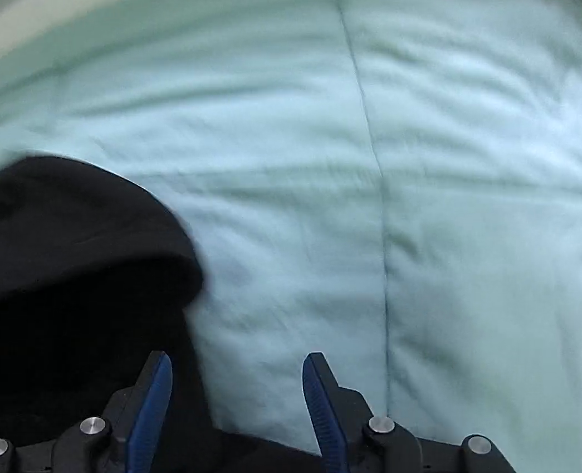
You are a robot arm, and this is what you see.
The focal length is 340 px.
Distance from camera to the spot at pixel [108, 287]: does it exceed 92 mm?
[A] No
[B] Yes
B

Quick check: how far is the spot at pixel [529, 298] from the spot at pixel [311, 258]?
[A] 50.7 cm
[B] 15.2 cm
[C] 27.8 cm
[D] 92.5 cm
B

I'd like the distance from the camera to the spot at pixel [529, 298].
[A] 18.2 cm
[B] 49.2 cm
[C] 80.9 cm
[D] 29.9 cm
A

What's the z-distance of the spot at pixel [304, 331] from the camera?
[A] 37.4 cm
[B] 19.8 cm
B

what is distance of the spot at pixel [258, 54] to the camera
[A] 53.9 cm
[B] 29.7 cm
B

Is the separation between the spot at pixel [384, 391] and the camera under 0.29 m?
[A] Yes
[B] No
A

